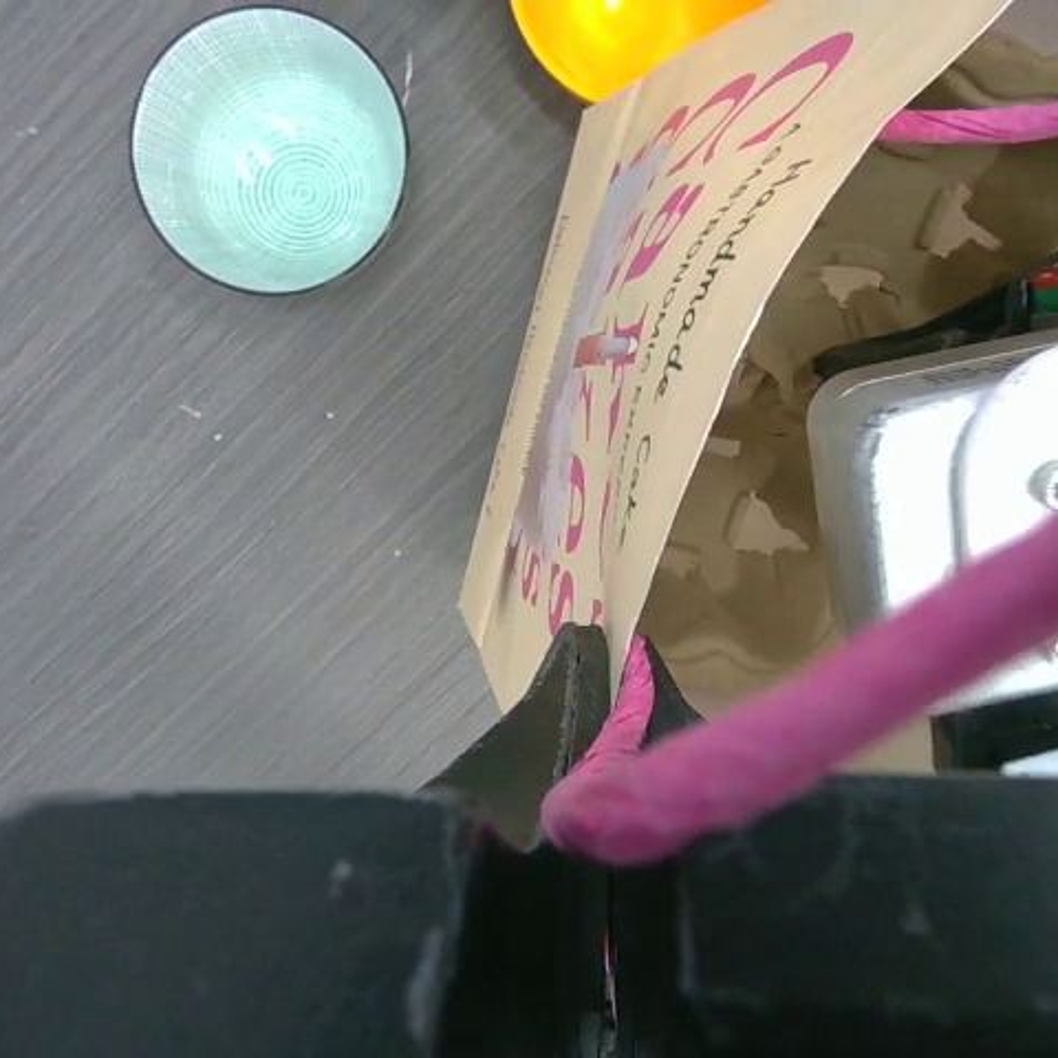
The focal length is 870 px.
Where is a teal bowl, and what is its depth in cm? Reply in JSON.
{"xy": [267, 142], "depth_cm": 38.3}
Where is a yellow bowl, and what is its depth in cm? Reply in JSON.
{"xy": [596, 45], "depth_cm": 35.5}
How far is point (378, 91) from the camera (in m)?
0.350
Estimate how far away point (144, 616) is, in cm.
42.7
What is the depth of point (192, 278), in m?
0.406
